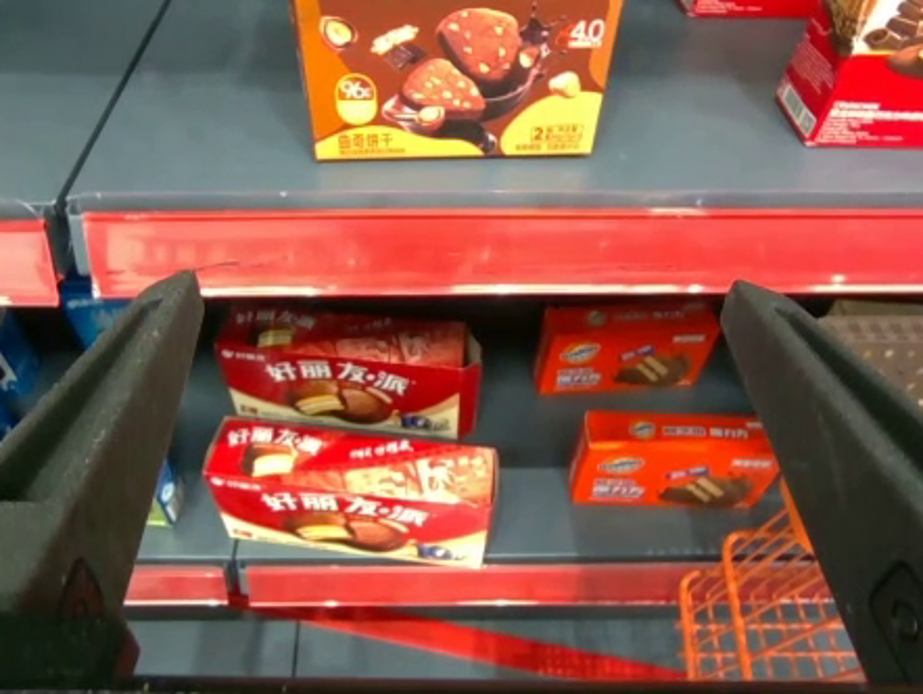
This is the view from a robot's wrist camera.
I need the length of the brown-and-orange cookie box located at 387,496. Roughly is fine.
219mm

